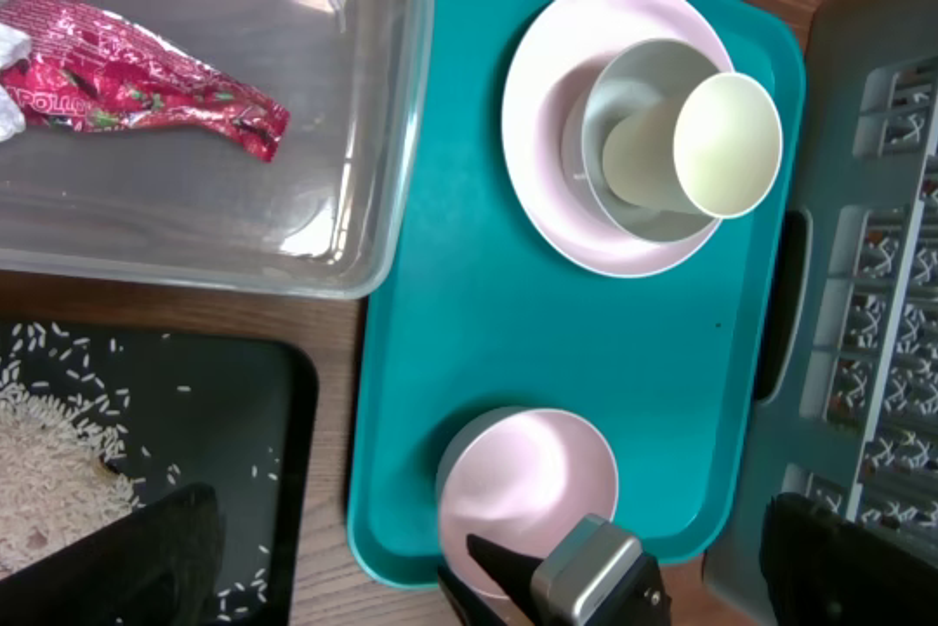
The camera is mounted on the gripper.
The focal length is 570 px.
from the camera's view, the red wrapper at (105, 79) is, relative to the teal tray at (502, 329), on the left.
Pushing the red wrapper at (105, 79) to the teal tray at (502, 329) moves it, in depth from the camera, farther
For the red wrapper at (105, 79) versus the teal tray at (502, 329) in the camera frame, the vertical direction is up.
